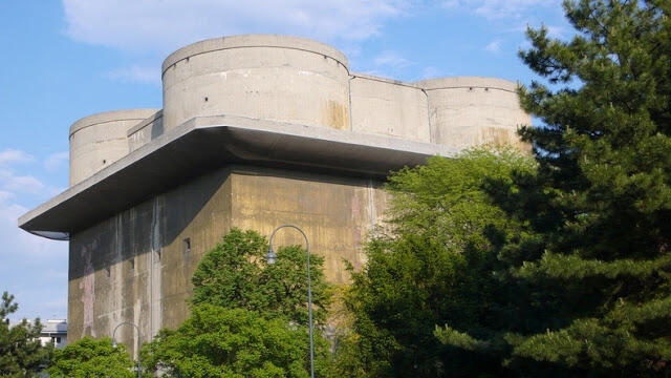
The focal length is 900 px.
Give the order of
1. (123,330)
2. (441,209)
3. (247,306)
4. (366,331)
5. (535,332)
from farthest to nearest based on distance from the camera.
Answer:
(123,330) → (441,209) → (247,306) → (366,331) → (535,332)

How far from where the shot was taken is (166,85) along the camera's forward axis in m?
52.7

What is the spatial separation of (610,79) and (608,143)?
149 cm

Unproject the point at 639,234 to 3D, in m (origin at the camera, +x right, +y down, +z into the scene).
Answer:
(6.80, 1.02, 20.14)

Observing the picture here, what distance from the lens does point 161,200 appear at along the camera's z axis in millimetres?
52531

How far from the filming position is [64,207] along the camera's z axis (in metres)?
59.7

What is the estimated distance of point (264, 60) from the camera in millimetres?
49375

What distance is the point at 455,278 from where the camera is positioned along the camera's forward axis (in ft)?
98.8

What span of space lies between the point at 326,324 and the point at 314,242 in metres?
9.78

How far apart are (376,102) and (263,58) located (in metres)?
10.3

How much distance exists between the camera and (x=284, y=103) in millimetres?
48938

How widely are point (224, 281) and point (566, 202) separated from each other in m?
20.1

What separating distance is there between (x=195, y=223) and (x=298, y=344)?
16627 millimetres

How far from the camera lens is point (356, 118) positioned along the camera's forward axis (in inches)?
2199

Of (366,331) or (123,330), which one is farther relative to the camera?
(123,330)

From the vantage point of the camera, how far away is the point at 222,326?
32344mm

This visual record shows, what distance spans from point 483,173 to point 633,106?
905 inches

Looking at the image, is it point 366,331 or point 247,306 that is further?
point 247,306

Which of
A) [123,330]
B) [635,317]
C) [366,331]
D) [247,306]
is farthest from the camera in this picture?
[123,330]

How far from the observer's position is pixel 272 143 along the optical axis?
45875 millimetres

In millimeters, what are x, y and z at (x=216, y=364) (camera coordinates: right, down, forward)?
(-4328, 6388, 32688)

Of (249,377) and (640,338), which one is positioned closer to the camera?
(640,338)

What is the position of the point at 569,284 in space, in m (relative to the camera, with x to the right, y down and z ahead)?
(5.26, 2.13, 20.19)
